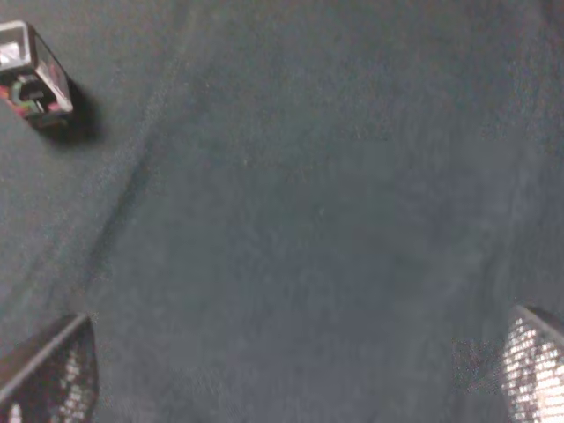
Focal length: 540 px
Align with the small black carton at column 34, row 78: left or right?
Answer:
left
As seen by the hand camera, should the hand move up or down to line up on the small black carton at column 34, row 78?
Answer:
up
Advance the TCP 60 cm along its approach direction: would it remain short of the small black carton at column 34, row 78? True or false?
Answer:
false
